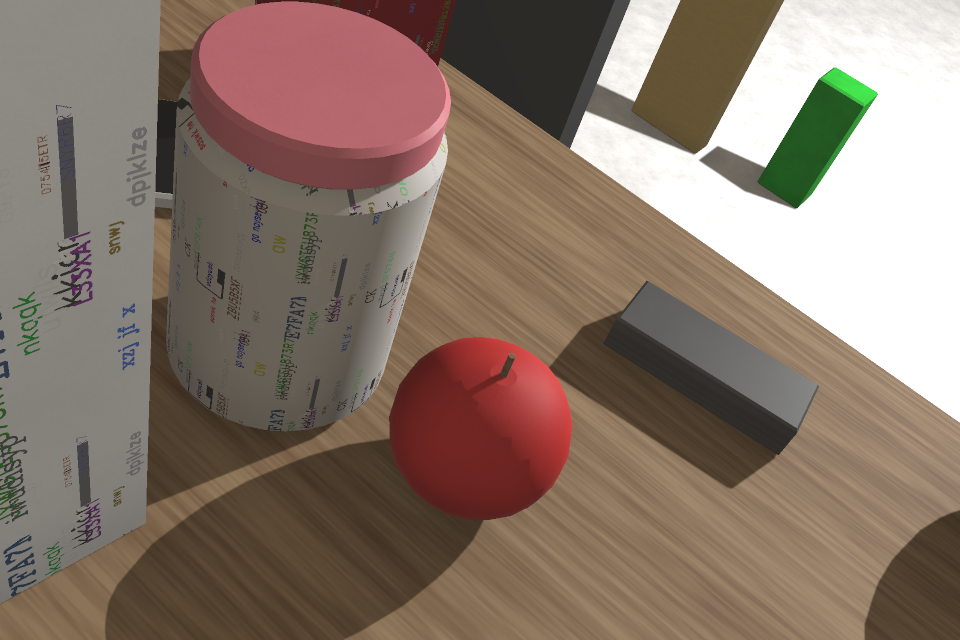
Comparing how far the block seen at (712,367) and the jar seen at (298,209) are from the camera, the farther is the block.
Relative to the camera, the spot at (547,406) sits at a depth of 32.4 centimetres.
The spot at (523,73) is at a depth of 154.3 centimetres.
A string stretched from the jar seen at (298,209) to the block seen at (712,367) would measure 21.1 centimetres.
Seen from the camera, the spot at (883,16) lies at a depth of 272.9 centimetres.
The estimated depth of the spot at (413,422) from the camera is 32.1 centimetres.
